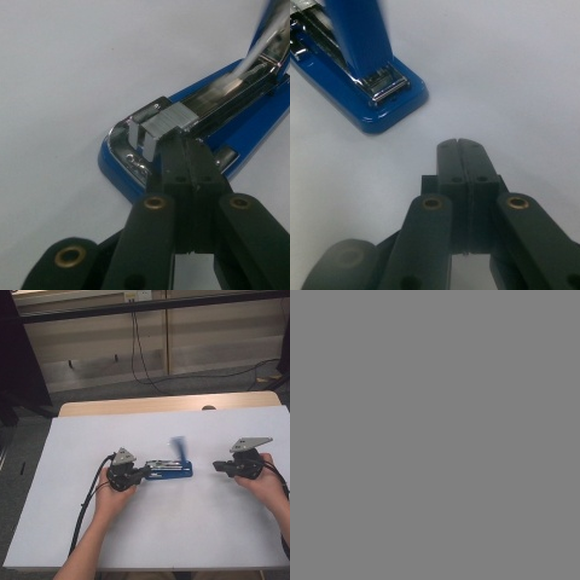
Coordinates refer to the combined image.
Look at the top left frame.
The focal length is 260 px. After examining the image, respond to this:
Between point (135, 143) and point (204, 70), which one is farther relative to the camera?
point (204, 70)

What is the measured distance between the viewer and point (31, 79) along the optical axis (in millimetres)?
171

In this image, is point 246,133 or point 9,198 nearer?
point 9,198

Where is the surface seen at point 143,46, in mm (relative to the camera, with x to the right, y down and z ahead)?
(-1, -76, 203)

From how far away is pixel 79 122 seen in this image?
0.496 ft

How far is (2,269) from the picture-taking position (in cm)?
10.3

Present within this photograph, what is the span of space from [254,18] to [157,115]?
0.705 ft

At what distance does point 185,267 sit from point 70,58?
0.502 feet

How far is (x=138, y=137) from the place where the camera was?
9.1 centimetres

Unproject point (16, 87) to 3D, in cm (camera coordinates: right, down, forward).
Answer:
(-7.9, -3.5, 16.5)

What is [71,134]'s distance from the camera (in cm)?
14.5

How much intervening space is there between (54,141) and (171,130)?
7.6cm

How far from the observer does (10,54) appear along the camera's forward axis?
18.4cm

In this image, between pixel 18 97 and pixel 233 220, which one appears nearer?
pixel 233 220

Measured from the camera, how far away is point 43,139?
5.60 inches

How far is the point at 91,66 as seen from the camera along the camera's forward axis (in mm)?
183

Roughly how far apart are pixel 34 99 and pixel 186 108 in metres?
0.10
